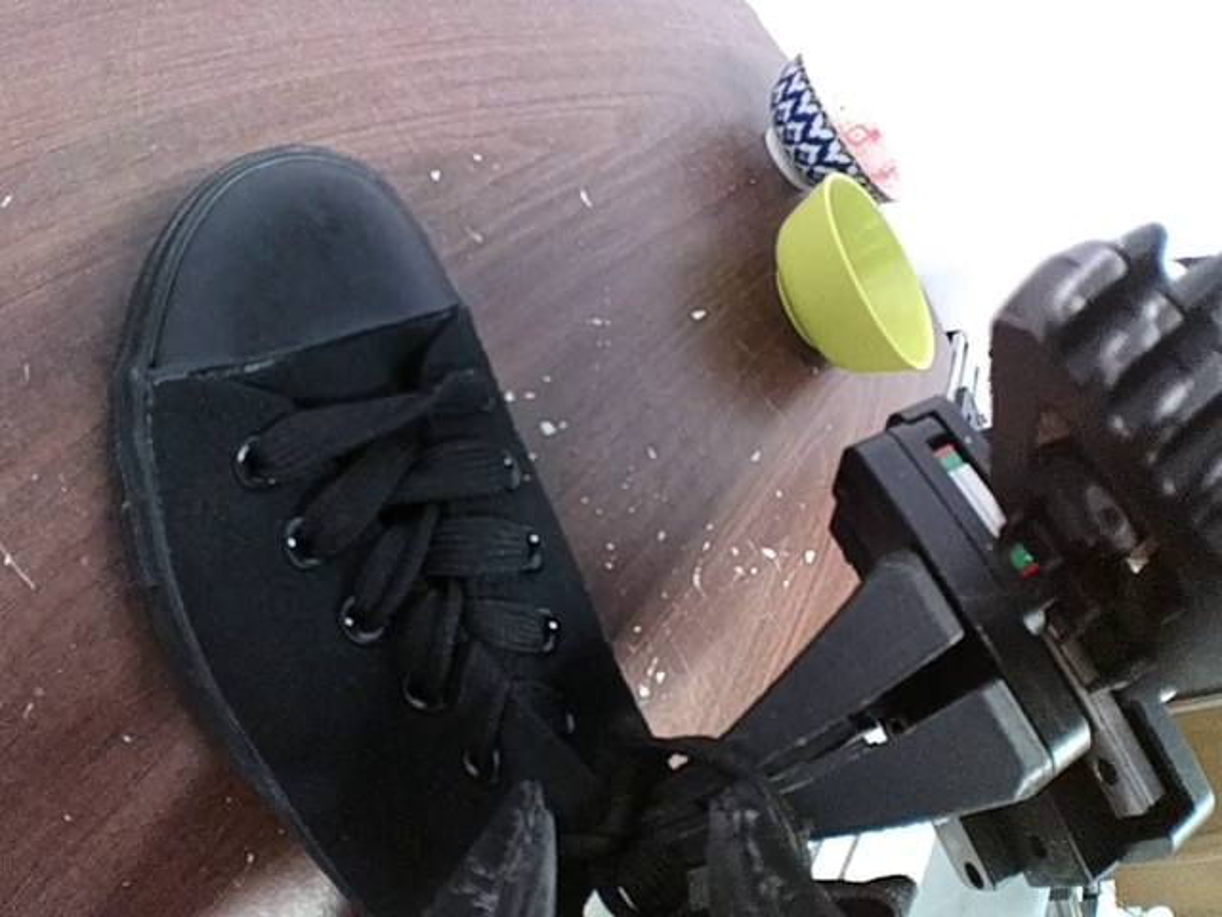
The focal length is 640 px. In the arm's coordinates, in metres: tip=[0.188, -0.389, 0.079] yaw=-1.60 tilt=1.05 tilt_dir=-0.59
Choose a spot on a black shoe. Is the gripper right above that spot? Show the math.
Black shoe: pixel (375, 621)
Where the gripper would land: (437, 775)
Offset right in the picture ≈ -0.035 m
Offset up in the picture ≈ 0.029 m
Picture right, in the arm's axes = (cos(yaw), sin(yaw)) = (cos(-1.60), sin(-1.60)) = (-0.029, -1.000)
Picture up, in the arm's axes = (-sin(yaw), cos(yaw)) = (1.000, -0.029)
Move = offset right * picture right + offset up * picture up = -0.035 * (-0.029, -1.000) + 0.029 * (1.000, -0.029) = (0.030, 0.034) m
Goal = tip + move = (0.188, -0.389) + (0.030, 0.034) = (0.218, -0.355) m
Distance to move = sqrt(0.030^2 + 0.034^2) = 0.045 m
Lined up (within 0.02 m)? 0.045 >= 0.02, so no
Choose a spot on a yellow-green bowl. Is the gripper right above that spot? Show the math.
Yellow-green bowl: pixel (854, 304)
Where the gripper would land: (437, 775)
Offset right in the picture ≈ 0.153 m
Offset up in the picture ≈ 0.192 m
Picture right, in the arm's axes = (cos(yaw), sin(yaw)) = (cos(-1.60), sin(-1.60)) = (-0.029, -1.000)
Picture up, in the arm's axes = (-sin(yaw), cos(yaw)) = (1.000, -0.029)
Move = offset right * picture right + offset up * picture up = 0.153 * (-0.029, -1.000) + 0.192 * (1.000, -0.029) = (0.188, -0.159) m
Goal = tip + move = (0.188, -0.389) + (0.188, -0.159) = (0.376, -0.548) m
Distance to move = sqrt(0.188^2 + (-0.159)^2) = 0.246 m
Lined up (within 0.02 m)? 0.246 >= 0.02, so no
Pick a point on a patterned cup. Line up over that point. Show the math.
Patterned cup: pixel (816, 138)
Where the gripper would land: (437, 775)
Offset right in the picture ≈ 0.157 m
Offset up in the picture ≈ 0.318 m
Picture right, in the arm's axes = (cos(yaw), sin(yaw)) = (cos(-1.60), sin(-1.60)) = (-0.029, -1.000)
Picture up, in the arm's axes = (-sin(yaw), cos(yaw)) = (1.000, -0.029)
Move = offset right * picture right + offset up * picture up = 0.157 * (-0.029, -1.000) + 0.318 * (1.000, -0.029) = (0.313, -0.166) m
Goal = tip + move = (0.188, -0.389) + (0.313, -0.166) = (0.501, -0.555) m
Distance to move = sqrt(0.313^2 + (-0.166)^2) = 0.354 m
Lined up to begin with (within 0.02 m)? 0.354 >= 0.02, so no
